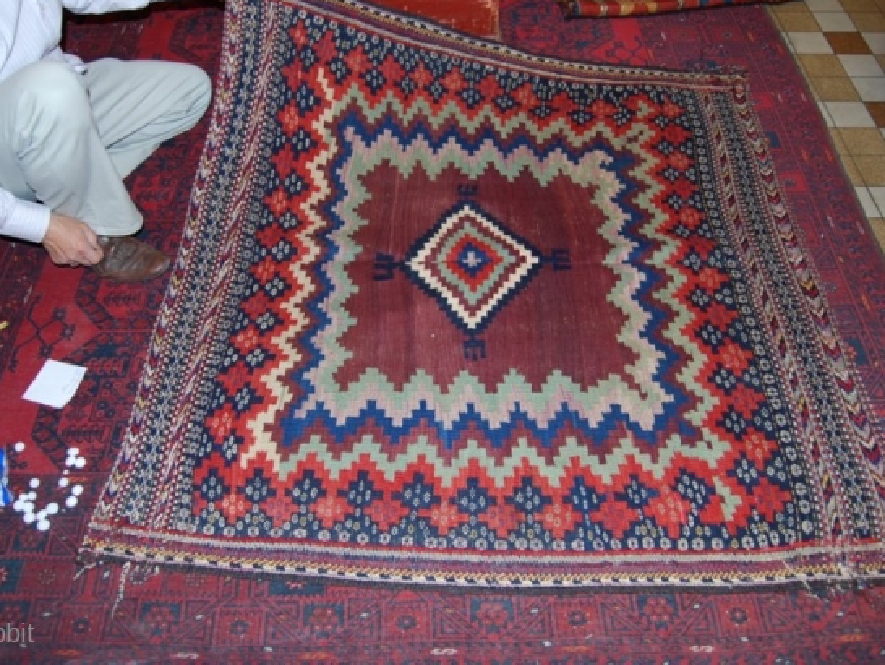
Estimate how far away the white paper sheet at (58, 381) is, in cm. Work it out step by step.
Edge pixels: (67, 362), (45, 406)
Actual span: about 12.1 cm
Span in pixels = sqrt((67 - 45)^2 + (406 - 362)^2) = 49 px
Focal length: about 710 px
Distance = focal length * actual span / span in pixels = 710 * 12.1 / 49 = 175.3 cm
